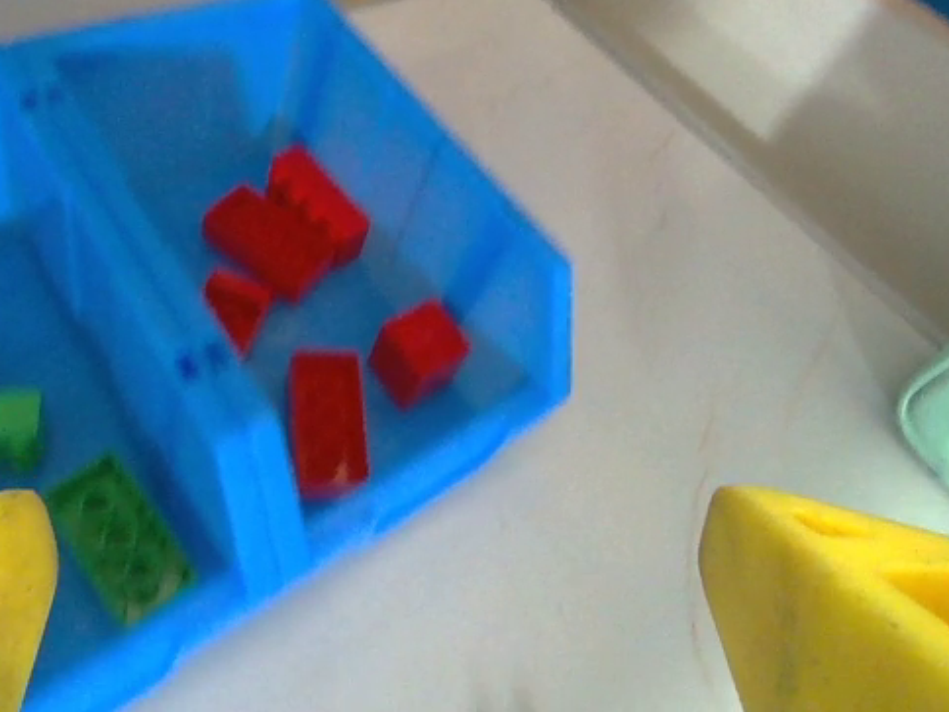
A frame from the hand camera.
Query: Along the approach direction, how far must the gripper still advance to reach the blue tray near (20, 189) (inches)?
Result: 10.3
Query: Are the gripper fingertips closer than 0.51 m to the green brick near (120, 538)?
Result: Yes
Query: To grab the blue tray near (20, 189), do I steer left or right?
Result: left
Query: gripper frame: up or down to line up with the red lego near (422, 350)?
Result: down
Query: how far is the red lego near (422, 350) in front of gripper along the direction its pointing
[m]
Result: 0.232
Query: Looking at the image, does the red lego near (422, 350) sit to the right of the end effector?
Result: Yes
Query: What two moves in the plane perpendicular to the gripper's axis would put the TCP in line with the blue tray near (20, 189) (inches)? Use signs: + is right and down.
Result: [-6.4, 2.4]
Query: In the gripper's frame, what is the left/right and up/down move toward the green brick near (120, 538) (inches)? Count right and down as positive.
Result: [-3.8, 6.3]
